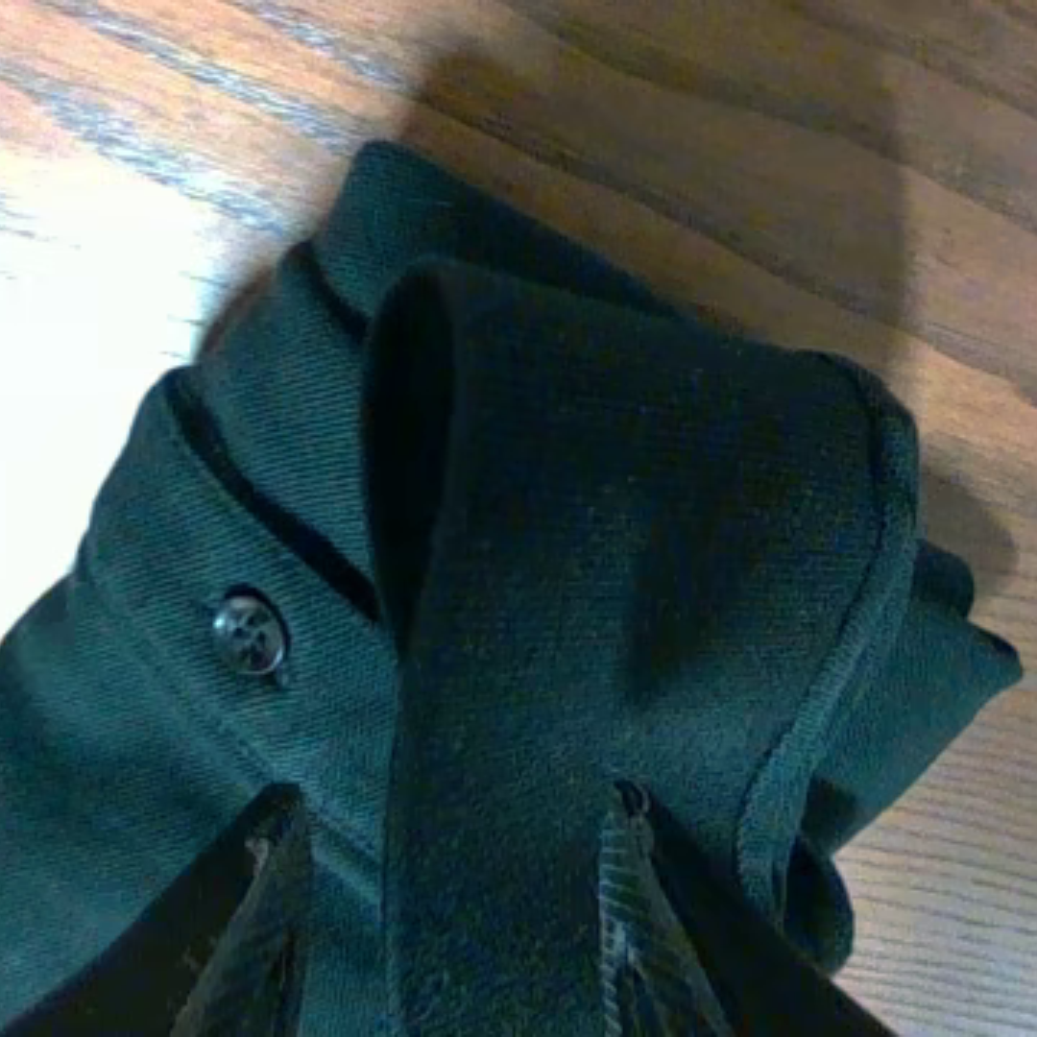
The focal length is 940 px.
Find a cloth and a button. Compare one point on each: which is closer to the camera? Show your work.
Cloth: pixel (554, 499), depth ≈ 9.9 cm
Button: pixel (246, 629), depth ≈ 12.8 cm
Comparison: 9.9 < 12.8
Closer: cloth
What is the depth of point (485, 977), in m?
0.10
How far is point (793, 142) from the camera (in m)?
0.16
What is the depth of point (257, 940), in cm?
7.3
